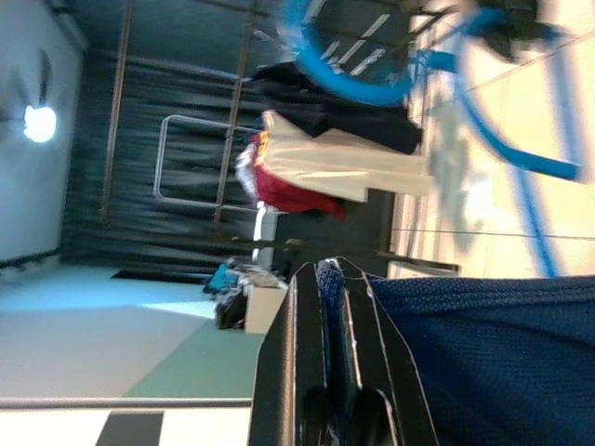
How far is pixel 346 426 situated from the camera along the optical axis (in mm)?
67

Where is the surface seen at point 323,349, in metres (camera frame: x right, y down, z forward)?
(0.004, 0.025, 0.072)

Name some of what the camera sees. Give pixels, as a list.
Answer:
- blue mesh cloth [483,353]

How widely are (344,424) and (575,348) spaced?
8.8cm

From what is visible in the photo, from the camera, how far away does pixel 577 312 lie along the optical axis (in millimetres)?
116

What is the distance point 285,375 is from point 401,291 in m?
0.048

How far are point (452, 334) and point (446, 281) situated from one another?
1.5cm

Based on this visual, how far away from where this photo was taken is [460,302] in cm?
10.7

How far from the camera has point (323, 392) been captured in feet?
0.216

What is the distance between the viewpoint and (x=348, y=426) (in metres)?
0.067

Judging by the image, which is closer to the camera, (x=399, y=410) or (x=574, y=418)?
(x=399, y=410)

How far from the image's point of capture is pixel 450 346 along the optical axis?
10.2 centimetres

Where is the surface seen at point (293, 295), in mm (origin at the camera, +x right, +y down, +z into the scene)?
(-2, 17, 87)

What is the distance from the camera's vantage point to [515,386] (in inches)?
4.08

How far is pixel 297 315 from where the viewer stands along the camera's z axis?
3.12 inches

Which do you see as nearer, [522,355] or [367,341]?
[367,341]
